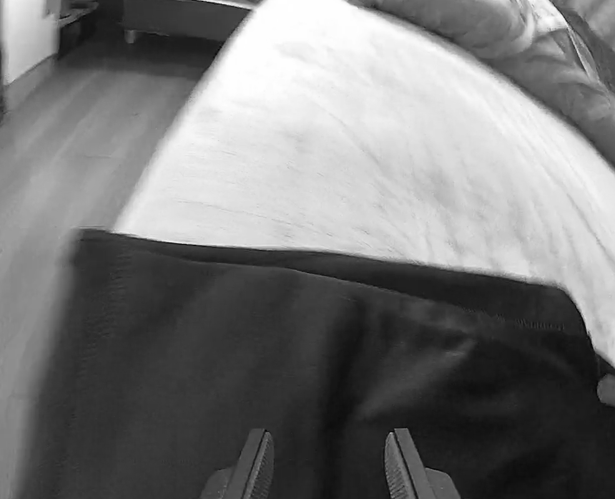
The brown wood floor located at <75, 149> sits 90.3cm from the camera.
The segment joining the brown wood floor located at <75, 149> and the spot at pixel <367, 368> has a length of 104.0cm.
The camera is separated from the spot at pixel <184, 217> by 20.7cm.
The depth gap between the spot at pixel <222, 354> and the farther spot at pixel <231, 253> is 3.4cm.
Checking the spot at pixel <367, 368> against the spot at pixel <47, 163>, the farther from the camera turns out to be the spot at pixel <47, 163>.
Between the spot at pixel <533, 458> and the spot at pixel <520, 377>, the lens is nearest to the spot at pixel <533, 458>.
